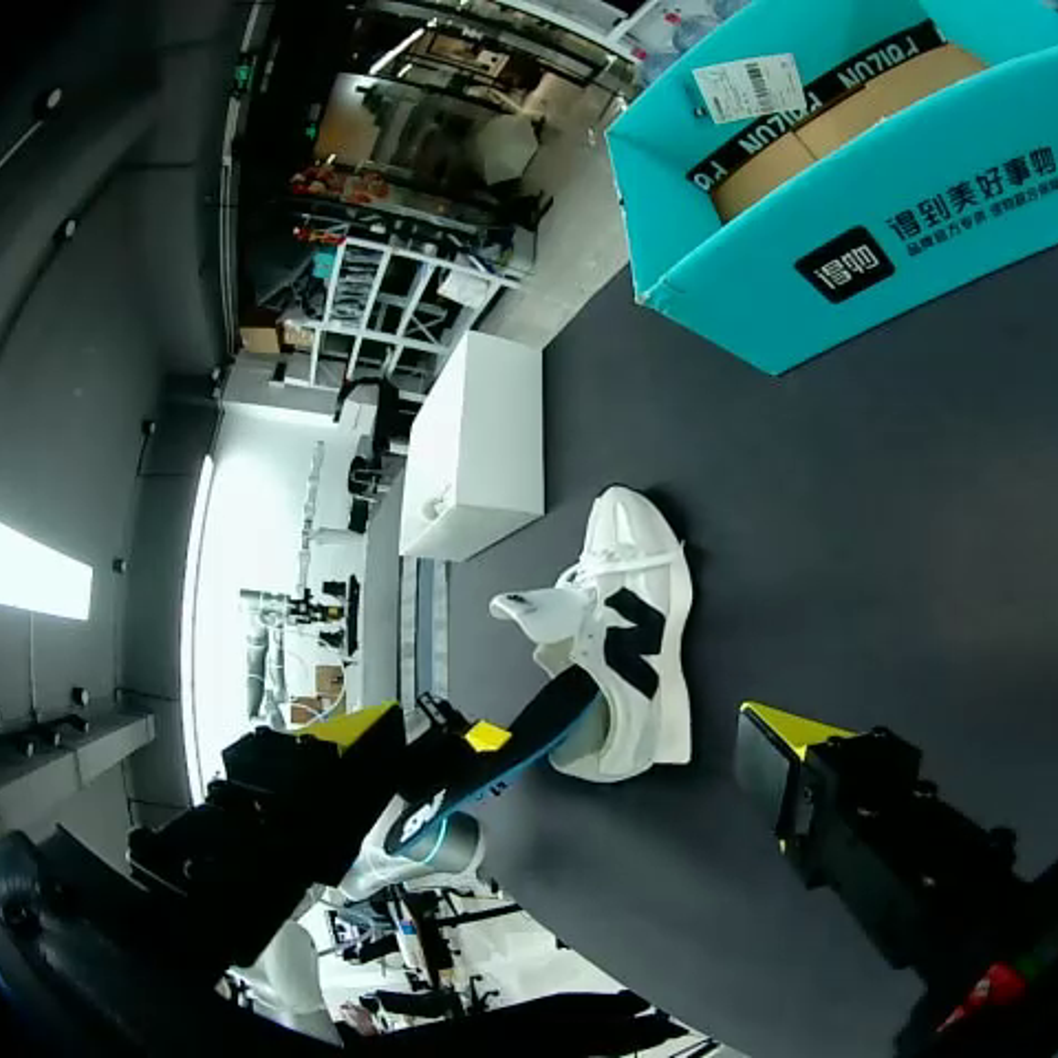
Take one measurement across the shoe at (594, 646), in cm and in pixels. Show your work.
Actual span: about 14.8 cm
Edge pixels: (542, 667), (689, 608)
Span in the image = sqrt((689 - 542)^2 + (667 - 608)^2) = 158 px
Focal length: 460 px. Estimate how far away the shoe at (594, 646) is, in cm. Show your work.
Distance = focal length * actual span / span in the image = 460 * 14.8 / 158 = 43.1 cm
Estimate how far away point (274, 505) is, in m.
4.13
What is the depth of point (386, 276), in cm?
361.4
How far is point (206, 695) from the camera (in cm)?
347.4
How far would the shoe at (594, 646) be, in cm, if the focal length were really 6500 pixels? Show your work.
Distance = focal length * actual span / span in the image = 6500 * 14.8 / 158 = 608.9 cm
